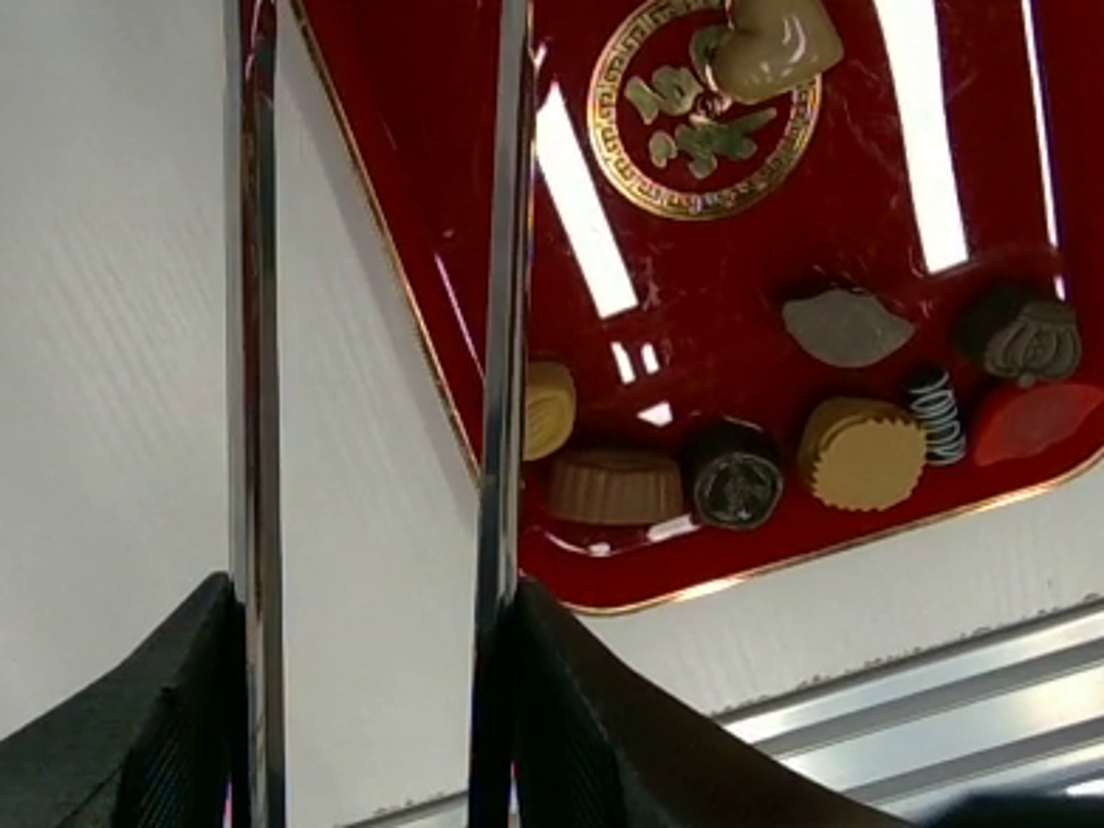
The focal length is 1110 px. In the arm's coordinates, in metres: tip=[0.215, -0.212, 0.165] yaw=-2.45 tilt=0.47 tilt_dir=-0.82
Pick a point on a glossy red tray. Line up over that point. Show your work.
Glossy red tray: at (952, 162)
Where the gripper would land: (391, 312)
Gap right in the image: about 0.137 m
Gap up in the image: about 0.041 m
Image right, in the arm's axes = (cos(yaw), sin(yaw)) = (cos(-2.45), sin(-2.45)) = (-0.770, -0.638)
Image up, in the arm's axes = (-sin(yaw), cos(yaw)) = (0.638, -0.770)
Move = gap right * image right + gap up * image up = 0.137 * (-0.770, -0.638) + 0.041 * (0.638, -0.770) = (-0.079, -0.119) m
New position = tip + move = (0.215, -0.212) + (-0.079, -0.119) = (0.136, -0.331) m
Length of the move = sqrt((-0.079)^2 + (-0.119)^2) = 0.143 m
Lined up before the move (within 0.02 m)? 0.143 >= 0.02, so no
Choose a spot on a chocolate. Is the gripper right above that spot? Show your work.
Chocolate: at (727, 459)
Where the gripper would land: (391, 312)
Gap right in the image: about 0.088 m
Gap up in the image: about -0.032 m
Image right, in the arm's axes = (cos(yaw), sin(yaw)) = (cos(-2.45), sin(-2.45)) = (-0.770, -0.638)
Image up, in the arm's axes = (-sin(yaw), cos(yaw)) = (0.638, -0.770)
Move = gap right * image right + gap up * image up = 0.088 * (-0.770, -0.638) + (-0.032) * (0.638, -0.770) = (-0.088, -0.032) m
New position = tip + move = (0.215, -0.212) + (-0.088, -0.032) = (0.127, -0.244) m
Length of the move = sqrt((-0.088)^2 + (-0.032)^2) = 0.094 m
Lined up (within 0.02 m)? 0.094 >= 0.02, so no
